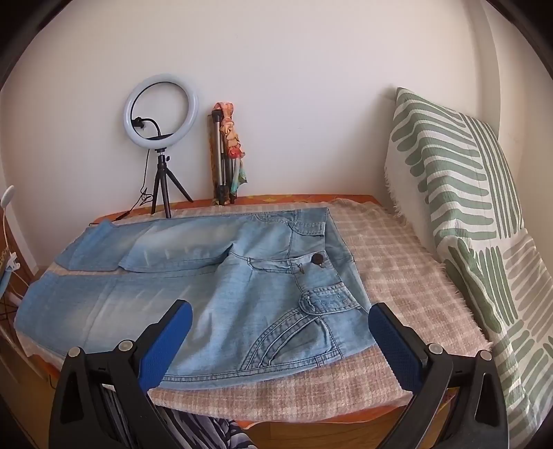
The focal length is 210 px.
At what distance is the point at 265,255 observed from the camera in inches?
15.49

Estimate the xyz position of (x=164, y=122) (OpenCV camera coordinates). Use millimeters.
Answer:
(-364, -369, 535)

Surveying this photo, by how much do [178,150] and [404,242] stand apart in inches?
28.36

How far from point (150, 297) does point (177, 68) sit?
64.6cm

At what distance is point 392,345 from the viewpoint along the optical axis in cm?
7.1

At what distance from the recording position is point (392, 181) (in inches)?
22.52

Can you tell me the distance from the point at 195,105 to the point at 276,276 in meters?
0.542

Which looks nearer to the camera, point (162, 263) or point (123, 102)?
point (162, 263)

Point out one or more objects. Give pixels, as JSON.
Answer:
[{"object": "green-striped pillow", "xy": [466, 193]}]

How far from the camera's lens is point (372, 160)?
661 millimetres

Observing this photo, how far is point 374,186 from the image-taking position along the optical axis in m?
0.715

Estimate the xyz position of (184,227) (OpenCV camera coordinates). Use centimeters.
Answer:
(-25.1, -2.9, 53.1)

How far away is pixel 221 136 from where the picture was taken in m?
0.545

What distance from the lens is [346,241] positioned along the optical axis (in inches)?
18.67

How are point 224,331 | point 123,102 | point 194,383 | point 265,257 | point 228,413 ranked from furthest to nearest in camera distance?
point 123,102 > point 265,257 > point 224,331 > point 194,383 > point 228,413

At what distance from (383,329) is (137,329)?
1.126 feet

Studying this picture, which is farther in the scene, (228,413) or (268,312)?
(268,312)

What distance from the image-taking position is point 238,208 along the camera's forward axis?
625 millimetres
